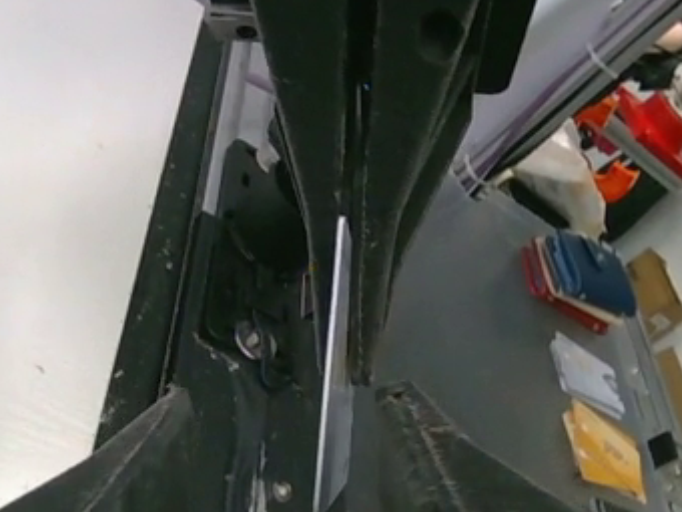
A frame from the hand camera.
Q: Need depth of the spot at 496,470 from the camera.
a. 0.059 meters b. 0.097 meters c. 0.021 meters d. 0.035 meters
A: b
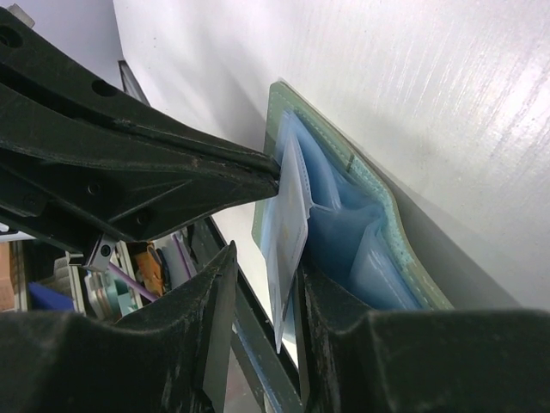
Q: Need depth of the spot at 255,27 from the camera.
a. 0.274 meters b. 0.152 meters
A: b
